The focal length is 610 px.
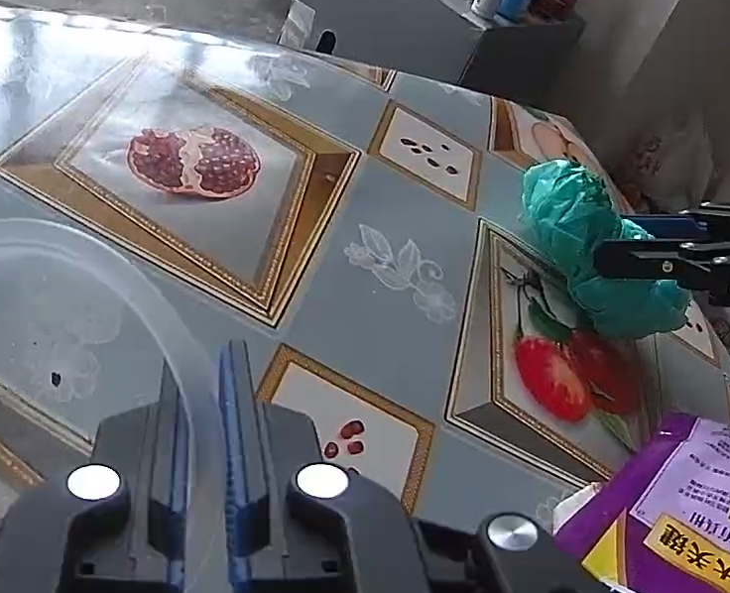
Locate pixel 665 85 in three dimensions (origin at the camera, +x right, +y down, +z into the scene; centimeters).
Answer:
(76.7, -46.7, 131.1)

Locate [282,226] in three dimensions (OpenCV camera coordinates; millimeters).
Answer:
(-36, -31, 266)

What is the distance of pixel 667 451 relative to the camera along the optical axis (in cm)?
22.8

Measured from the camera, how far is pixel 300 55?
1.214 ft

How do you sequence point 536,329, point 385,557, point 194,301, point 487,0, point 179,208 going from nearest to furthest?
point 385,557 < point 194,301 < point 179,208 < point 536,329 < point 487,0

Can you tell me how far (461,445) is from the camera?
0.769ft

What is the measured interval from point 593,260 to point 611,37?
1.202 meters

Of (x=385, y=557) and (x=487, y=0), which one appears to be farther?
(x=487, y=0)

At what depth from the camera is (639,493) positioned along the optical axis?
8.07 inches

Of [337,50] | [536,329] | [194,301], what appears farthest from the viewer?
[337,50]

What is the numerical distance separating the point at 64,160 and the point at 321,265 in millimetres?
120

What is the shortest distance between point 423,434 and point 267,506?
0.515ft

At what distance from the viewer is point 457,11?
0.836 metres

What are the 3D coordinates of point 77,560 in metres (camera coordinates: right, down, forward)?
(-0.032, 0.033, 0.062)

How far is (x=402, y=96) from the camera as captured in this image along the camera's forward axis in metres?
0.389

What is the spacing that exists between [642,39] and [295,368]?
4.315 ft

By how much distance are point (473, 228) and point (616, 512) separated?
0.174m

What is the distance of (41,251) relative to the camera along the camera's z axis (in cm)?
11.7

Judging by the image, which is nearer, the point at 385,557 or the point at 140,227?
the point at 385,557

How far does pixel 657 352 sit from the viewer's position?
1.113 feet

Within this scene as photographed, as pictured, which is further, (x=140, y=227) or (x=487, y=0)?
(x=487, y=0)

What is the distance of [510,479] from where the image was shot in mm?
234

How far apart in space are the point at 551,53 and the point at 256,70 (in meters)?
1.018
